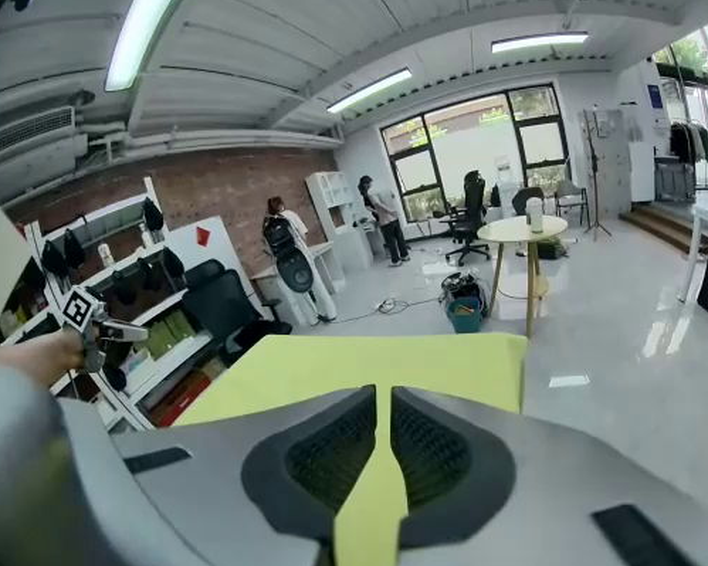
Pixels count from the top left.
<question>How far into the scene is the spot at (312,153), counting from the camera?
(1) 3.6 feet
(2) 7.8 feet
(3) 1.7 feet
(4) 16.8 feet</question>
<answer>4</answer>
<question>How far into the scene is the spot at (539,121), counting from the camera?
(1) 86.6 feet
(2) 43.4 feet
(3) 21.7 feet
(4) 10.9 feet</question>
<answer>4</answer>
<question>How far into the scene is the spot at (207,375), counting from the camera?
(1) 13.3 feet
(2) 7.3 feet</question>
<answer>2</answer>
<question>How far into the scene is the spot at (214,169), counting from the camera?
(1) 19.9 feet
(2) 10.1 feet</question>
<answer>2</answer>
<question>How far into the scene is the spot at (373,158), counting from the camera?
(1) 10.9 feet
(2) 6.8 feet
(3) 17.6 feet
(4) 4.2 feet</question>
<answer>3</answer>
